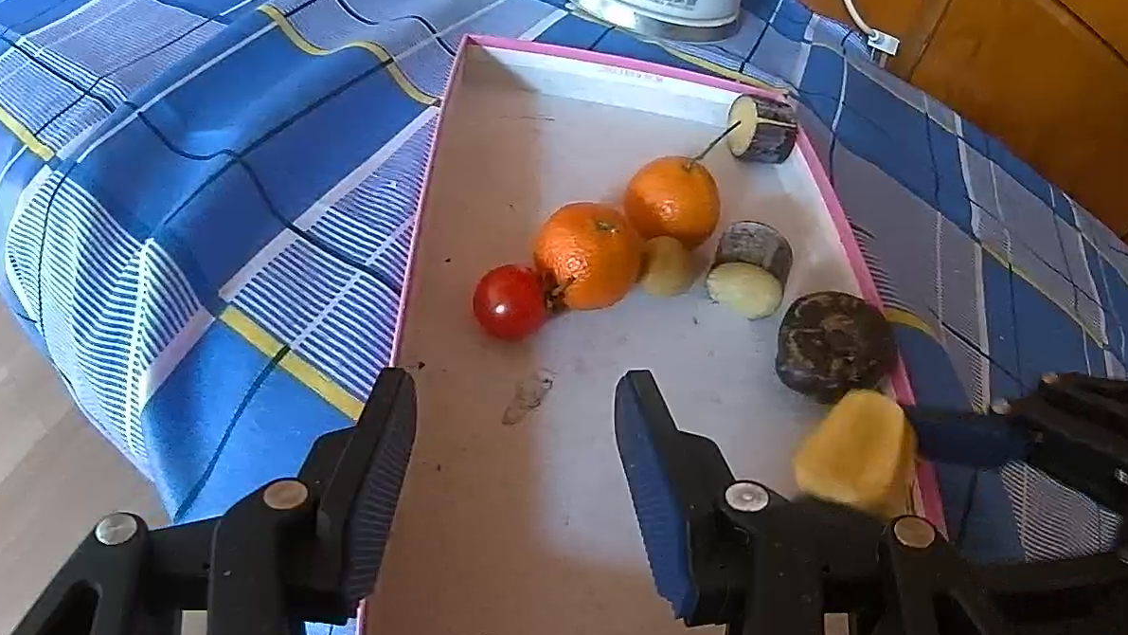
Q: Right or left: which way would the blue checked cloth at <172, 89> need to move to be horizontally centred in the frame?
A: right
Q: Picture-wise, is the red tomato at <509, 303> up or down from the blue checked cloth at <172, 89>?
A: down
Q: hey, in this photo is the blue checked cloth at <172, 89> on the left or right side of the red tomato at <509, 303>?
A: left
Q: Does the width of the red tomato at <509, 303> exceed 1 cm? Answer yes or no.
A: yes
